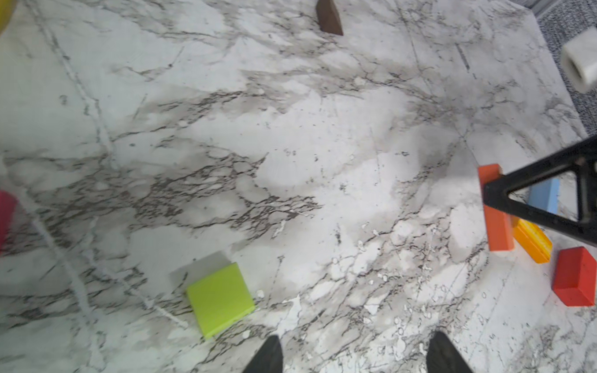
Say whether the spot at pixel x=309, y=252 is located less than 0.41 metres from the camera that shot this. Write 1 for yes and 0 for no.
1
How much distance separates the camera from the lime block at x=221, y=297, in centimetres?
Roughly 18.8 centimetres from the viewpoint.
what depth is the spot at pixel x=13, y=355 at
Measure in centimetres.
Close to 17.0 centimetres.
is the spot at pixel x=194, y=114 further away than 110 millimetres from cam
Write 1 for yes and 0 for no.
1
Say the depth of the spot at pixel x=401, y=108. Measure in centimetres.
Looks like 30.7 centimetres.
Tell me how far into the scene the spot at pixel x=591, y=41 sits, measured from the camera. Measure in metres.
Close to 0.160 metres.
